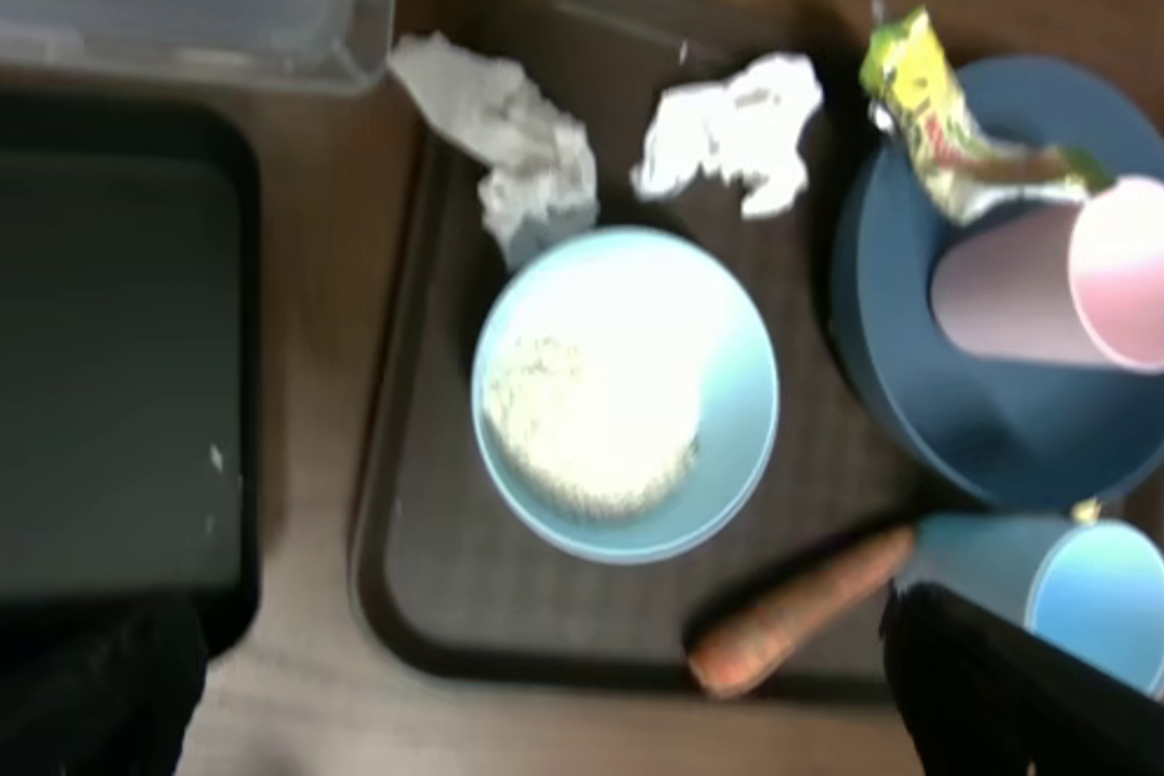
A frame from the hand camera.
**Does the bowl located at [622, 288] span less than 5.3 cm in width?**
No.

**Tell me: right or left, which way does the black tray located at [22, 225] have to move to be centred across the width of the photo?**
right

**which way does the black tray located at [22, 225] need to move to get to the bowl located at [622, 288]? left or right?**
right

